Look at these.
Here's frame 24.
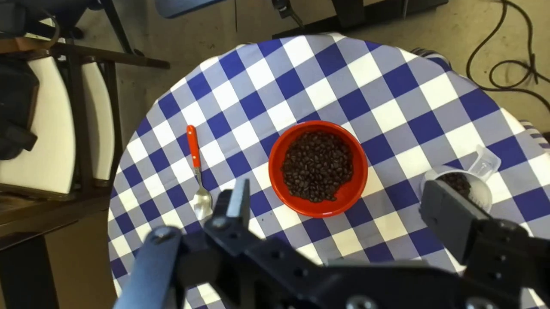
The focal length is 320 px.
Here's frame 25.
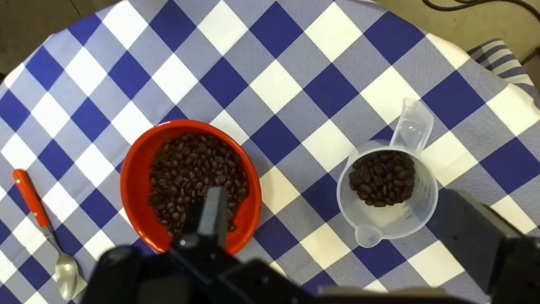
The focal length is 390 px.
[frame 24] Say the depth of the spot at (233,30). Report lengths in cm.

Roughly 144.4 cm from the viewpoint.

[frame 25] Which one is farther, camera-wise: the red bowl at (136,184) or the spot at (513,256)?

It's the red bowl at (136,184).

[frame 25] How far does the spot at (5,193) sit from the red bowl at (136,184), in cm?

About 25.0 cm apart.

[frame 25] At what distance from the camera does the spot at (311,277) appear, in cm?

It's 47.7 cm away.

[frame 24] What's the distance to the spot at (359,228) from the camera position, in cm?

The camera is 57.7 cm from the spot at (359,228).

